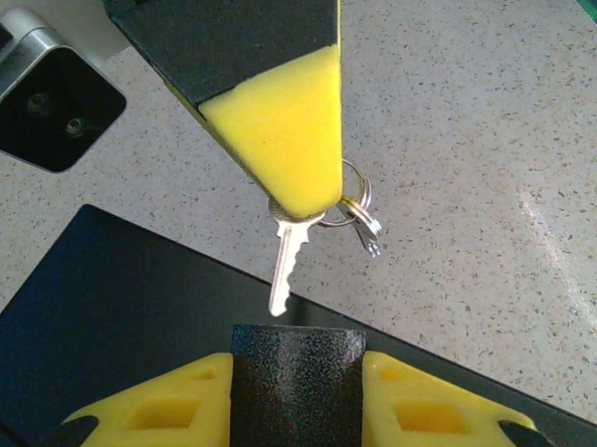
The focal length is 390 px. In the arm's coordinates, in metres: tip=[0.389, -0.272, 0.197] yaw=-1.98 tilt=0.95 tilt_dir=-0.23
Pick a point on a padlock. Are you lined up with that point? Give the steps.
Padlock: pixel (295, 392)
Going straight down, the gripper lands at: (295, 379)
Error right in the picture ≈ 0.003 m
Error up in the picture ≈ -0.003 m
Picture right, in the arm's axes = (cos(yaw), sin(yaw)) = (cos(-1.98), sin(-1.98)) = (-0.398, -0.917)
Picture up, in the arm's axes = (-sin(yaw), cos(yaw)) = (0.917, -0.398)
Move = error right × picture right + error up × picture up = 0.003 × (-0.398, -0.917) + (-0.003) × (0.917, -0.398) = (-0.004, -0.002) m
Goal = tip + move = (0.389, -0.272) + (-0.004, -0.002) = (0.385, -0.274) m
Length of the move = √((-0.004)² + (-0.002)²) = 0.004 m
Lined up (within 0.02 m)? 0.004 < 0.02, so yes
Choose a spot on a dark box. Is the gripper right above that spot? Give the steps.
Dark box: pixel (101, 316)
Going straight down, the gripper lands at: (295, 379)
Error right in the picture ≈ -0.066 m
Error up in the picture ≈ 0.021 m
Picture right, in the arm's axes = (cos(yaw), sin(yaw)) = (cos(-1.98), sin(-1.98)) = (-0.398, -0.917)
Picture up, in the arm's axes = (-sin(yaw), cos(yaw)) = (0.917, -0.398)
Move = error right × picture right + error up × picture up = -0.066 × (-0.398, -0.917) + 0.021 × (0.917, -0.398) = (0.046, 0.052) m
Goal = tip + move = (0.389, -0.272) + (0.046, 0.052) = (0.435, -0.220) m
Length of the move = √(0.046² + 0.052²) = 0.069 m
Lined up (within 0.02 m)? 0.069 ≥ 0.02, so no
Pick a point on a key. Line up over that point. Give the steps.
Key: pixel (287, 264)
Going straight down, the gripper lands at: (295, 379)
Error right in the picture ≈ -0.001 m
Error up in the picture ≈ 0.028 m
Picture right, in the arm's axes = (cos(yaw), sin(yaw)) = (cos(-1.98), sin(-1.98)) = (-0.398, -0.917)
Picture up, in the arm's axes = (-sin(yaw), cos(yaw)) = (0.917, -0.398)
Move = error right × picture right + error up × picture up = -0.001 × (-0.398, -0.917) + 0.028 × (0.917, -0.398) = (0.026, -0.010) m
Goal = tip + move = (0.389, -0.272) + (0.026, -0.010) = (0.415, -0.282) m
Length of the move = √(0.026² + (-0.010)²) = 0.028 m
Already lined up (within 0.02 m)? 0.028 ≥ 0.02, so no
